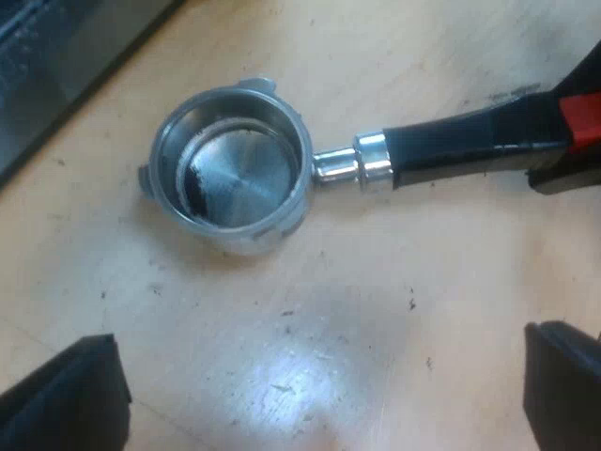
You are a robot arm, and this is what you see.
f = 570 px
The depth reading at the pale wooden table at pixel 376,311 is 24.9 cm.
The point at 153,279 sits 23.7 cm from the camera.
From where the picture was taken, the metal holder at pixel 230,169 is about 24.1 cm away.
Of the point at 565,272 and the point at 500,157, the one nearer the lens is the point at 500,157.
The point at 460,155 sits 23.0 cm from the camera.
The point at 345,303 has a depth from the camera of 24.8 cm.
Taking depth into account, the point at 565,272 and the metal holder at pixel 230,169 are 16.3 cm apart.
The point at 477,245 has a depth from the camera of 26.8 cm.
